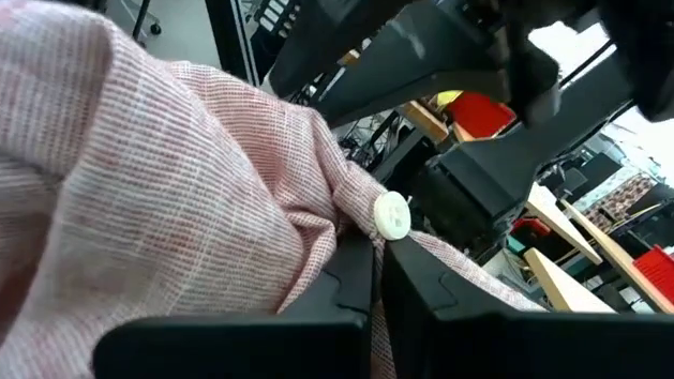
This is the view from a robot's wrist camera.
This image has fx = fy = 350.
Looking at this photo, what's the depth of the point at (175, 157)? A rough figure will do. 3 in
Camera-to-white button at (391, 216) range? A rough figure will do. 4 in
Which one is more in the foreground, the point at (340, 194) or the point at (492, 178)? the point at (340, 194)
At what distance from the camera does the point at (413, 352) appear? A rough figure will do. 3 in
